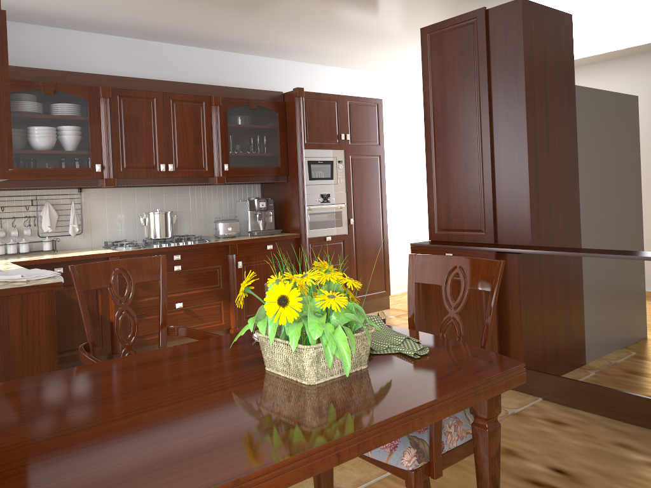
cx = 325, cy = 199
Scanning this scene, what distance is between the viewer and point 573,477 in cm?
219

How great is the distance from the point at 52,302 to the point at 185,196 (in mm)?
2395

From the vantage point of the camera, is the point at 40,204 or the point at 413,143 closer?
the point at 40,204

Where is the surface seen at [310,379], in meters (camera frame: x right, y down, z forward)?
(-0.03, 0.36, 1.13)

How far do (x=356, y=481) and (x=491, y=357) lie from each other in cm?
124

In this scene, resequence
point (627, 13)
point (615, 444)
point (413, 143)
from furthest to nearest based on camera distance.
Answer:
point (413, 143) > point (627, 13) > point (615, 444)

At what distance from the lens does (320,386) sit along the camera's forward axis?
113cm

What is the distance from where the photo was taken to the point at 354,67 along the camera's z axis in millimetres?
5841

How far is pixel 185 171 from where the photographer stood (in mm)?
4240

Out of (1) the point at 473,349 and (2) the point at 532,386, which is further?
(2) the point at 532,386

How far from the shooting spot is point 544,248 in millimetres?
3005

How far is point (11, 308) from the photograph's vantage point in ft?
7.51

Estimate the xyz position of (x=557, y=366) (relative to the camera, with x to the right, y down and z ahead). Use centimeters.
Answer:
(136, 98, 330)

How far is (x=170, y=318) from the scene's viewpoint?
402 centimetres

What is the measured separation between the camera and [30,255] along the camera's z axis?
3735 millimetres

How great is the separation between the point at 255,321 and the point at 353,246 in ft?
12.9

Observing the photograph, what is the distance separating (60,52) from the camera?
414 centimetres

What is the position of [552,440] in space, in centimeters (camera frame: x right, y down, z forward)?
(102, 108, 252)

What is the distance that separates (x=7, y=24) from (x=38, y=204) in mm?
1277

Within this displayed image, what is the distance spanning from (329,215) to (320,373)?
383 centimetres

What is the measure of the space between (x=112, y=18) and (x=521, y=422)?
362cm

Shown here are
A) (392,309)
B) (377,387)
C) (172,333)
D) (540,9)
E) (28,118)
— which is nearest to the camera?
(377,387)

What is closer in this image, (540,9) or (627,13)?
(540,9)
